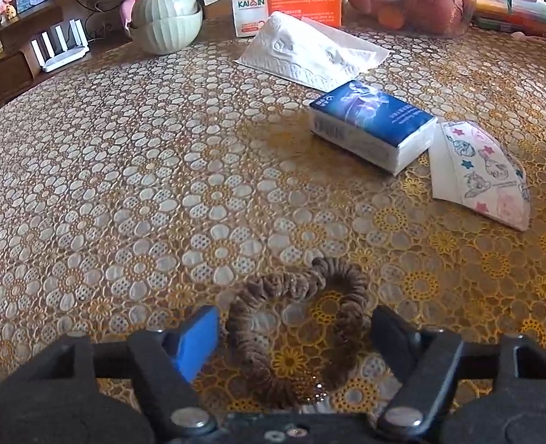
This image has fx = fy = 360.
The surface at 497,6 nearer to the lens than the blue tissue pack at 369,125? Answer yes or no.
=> no
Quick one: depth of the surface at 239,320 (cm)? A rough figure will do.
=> 15cm
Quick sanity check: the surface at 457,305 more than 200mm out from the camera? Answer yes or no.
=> no
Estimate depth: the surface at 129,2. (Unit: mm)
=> 1195mm
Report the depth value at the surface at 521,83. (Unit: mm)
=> 290mm
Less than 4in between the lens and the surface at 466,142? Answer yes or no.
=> no
